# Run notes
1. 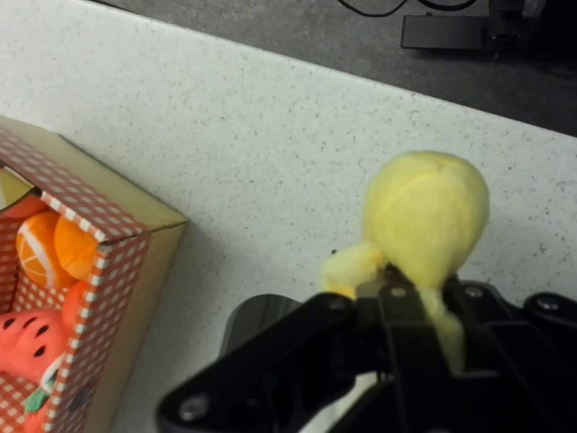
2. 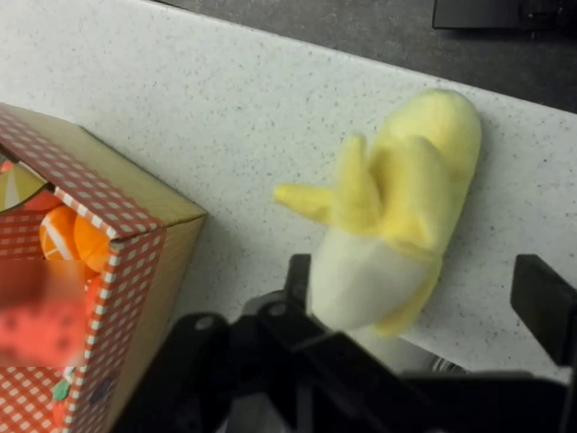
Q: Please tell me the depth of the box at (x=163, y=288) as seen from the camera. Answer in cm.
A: ~30.0 centimeters
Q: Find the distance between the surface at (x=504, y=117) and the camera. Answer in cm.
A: ~21.2 centimeters
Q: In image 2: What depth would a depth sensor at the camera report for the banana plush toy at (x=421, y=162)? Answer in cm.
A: ~19.3 centimeters
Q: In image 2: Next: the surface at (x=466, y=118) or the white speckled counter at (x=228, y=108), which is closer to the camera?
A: the surface at (x=466, y=118)
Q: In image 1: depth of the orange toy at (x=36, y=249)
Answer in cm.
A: ~31.1 centimeters
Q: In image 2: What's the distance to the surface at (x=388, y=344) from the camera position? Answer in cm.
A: ~26.6 centimeters
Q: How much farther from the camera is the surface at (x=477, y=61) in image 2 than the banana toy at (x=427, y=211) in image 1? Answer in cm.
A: 76.5 centimeters
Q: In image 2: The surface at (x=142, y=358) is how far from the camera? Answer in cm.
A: ~32.1 centimeters
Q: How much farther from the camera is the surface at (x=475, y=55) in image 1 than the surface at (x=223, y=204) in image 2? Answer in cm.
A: 61.8 centimeters
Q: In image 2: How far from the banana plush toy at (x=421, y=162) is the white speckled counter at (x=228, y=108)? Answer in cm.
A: ~14.5 centimeters
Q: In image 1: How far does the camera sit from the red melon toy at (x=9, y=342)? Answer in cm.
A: ~34.4 centimeters
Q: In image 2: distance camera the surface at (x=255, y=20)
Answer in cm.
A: ~115.5 centimeters
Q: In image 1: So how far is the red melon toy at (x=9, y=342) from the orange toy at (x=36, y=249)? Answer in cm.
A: ~8.5 centimeters
